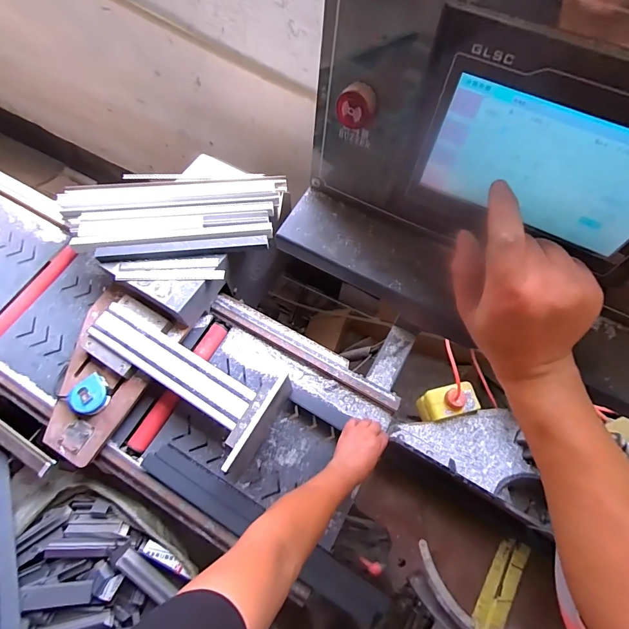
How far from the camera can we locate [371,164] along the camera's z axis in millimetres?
327

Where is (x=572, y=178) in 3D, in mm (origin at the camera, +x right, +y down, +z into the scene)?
(178, -94, 257)

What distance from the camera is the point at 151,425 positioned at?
78.2 centimetres

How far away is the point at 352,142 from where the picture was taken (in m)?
0.32

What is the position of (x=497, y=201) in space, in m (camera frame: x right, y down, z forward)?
(0.124, -0.077, 0.253)

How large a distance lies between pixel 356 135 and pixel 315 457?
2.020 feet

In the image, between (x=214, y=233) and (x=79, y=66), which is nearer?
(x=214, y=233)

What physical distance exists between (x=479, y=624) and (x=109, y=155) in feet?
6.30

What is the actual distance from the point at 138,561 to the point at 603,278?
2.948ft

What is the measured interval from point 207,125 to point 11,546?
44.20 inches

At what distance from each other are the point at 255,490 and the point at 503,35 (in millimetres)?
752

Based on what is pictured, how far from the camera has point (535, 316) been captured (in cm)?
24.8

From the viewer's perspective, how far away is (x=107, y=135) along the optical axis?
4.939ft

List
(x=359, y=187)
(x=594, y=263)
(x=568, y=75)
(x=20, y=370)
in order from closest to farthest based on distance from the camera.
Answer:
1. (x=568, y=75)
2. (x=594, y=263)
3. (x=359, y=187)
4. (x=20, y=370)

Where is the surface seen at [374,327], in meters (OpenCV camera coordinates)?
(0.240, 0.053, 1.489)

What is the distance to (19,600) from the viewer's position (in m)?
0.68

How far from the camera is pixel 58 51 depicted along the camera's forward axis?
1.20 metres

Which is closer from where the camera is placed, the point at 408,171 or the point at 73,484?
the point at 408,171

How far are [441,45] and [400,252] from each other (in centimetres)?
16.6

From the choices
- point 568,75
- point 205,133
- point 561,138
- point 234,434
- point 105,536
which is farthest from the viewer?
point 205,133

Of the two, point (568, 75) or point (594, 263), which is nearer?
point (568, 75)

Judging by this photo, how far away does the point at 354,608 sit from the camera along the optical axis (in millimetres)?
626

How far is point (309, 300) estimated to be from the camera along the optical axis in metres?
1.62
